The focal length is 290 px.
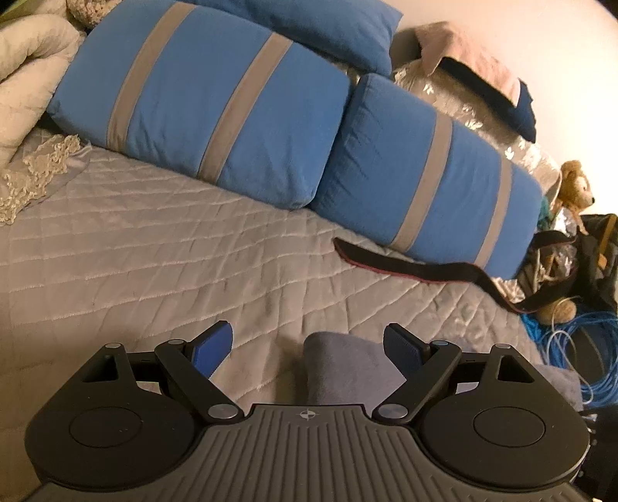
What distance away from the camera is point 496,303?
0.54m

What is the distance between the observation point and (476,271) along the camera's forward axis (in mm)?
551

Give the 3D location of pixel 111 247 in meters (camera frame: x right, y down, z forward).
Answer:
(-0.218, -0.012, 0.267)

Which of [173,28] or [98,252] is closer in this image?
[98,252]

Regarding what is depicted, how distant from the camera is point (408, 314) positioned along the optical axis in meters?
0.40

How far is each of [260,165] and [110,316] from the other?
1.113 feet

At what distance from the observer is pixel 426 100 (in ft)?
1.85

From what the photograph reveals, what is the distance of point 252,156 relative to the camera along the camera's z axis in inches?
17.67

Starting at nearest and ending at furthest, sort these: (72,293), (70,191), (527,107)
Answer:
1. (72,293)
2. (70,191)
3. (527,107)

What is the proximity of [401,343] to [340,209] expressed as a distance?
16.98 inches

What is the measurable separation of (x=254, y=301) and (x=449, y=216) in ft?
1.43

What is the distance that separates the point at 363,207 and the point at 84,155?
1.702ft

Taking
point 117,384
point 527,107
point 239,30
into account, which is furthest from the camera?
point 527,107

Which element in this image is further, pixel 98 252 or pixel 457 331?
pixel 457 331

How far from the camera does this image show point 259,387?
0.698 ft

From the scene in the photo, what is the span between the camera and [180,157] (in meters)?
0.43

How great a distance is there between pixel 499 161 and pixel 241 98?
1.841ft

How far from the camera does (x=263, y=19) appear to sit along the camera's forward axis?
0.44m

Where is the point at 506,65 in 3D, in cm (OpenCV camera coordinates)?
(62.1, -59.8, 57.1)

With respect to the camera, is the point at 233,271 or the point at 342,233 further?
the point at 342,233

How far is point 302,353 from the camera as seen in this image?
0.26m

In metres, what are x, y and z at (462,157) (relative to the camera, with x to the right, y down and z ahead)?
(0.324, -0.210, 0.507)

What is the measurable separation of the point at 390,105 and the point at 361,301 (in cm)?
37.2
